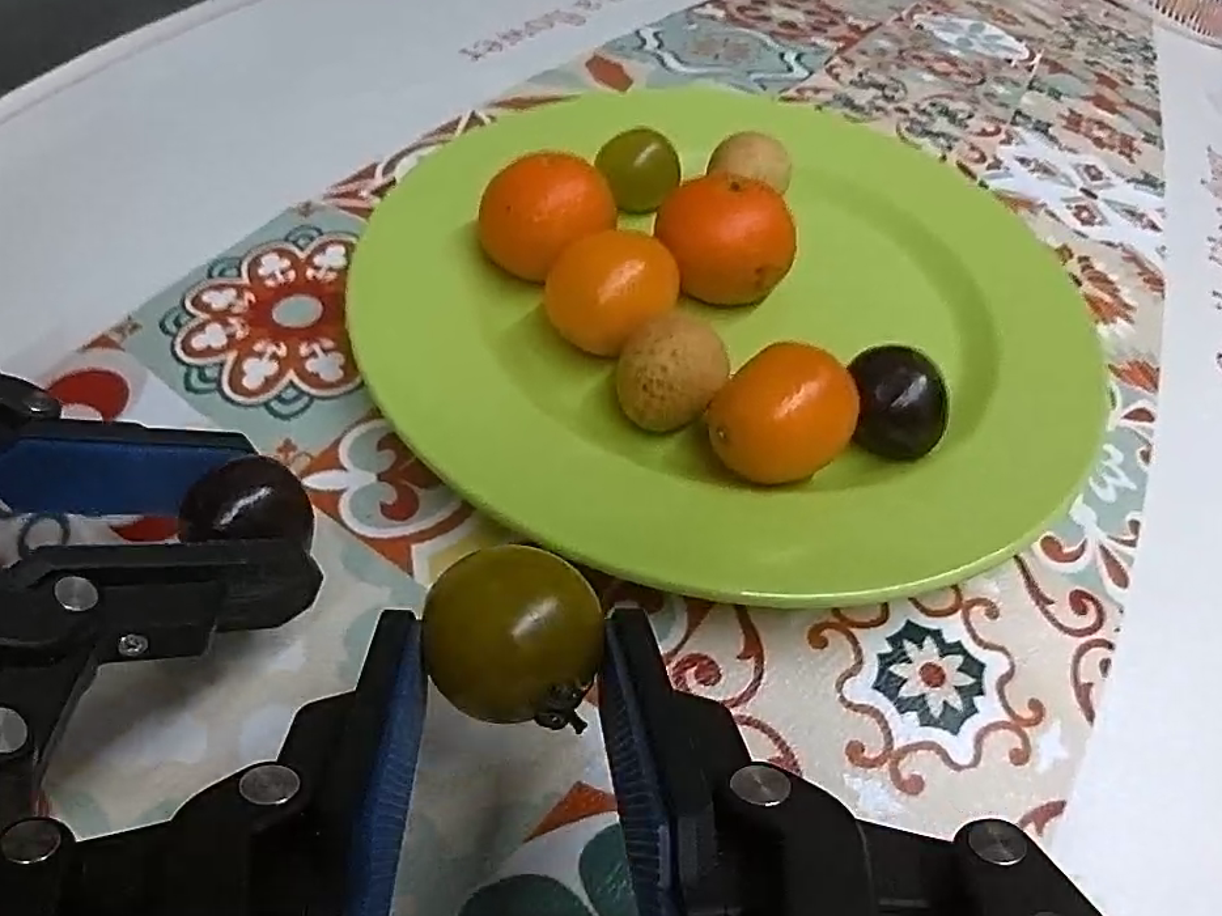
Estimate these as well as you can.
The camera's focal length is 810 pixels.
depth at the dark round fruit at pixel (903, 419): 17.0 centimetres
the tan fruit at pixel (670, 367) span across: 2.3 centimetres
the plate at pixel (909, 254) depth from viewpoint: 23.8 centimetres
